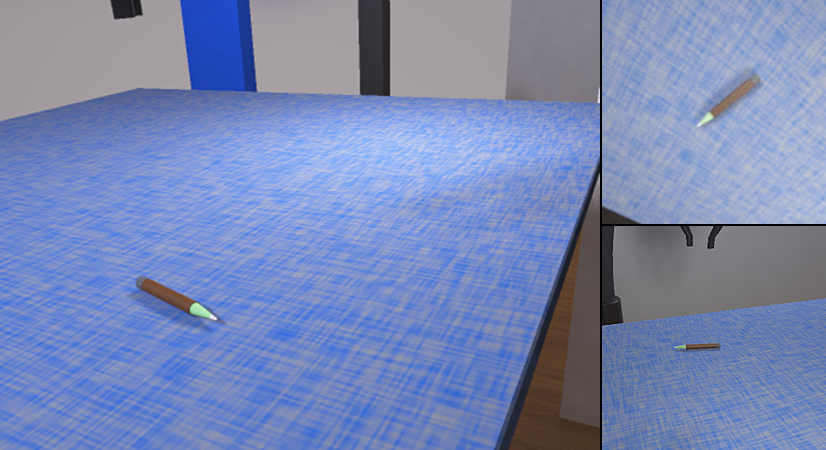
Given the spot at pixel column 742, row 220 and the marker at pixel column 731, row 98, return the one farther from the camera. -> The spot at pixel column 742, row 220.
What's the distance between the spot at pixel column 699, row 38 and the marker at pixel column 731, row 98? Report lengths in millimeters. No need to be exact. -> Roughly 76 millimeters.
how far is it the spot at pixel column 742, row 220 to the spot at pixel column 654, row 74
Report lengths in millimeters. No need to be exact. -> Roughly 269 millimeters.
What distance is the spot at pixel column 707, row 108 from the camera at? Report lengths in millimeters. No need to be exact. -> Roughly 294 millimeters.
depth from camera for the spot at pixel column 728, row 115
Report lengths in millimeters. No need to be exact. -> Roughly 295 millimeters.
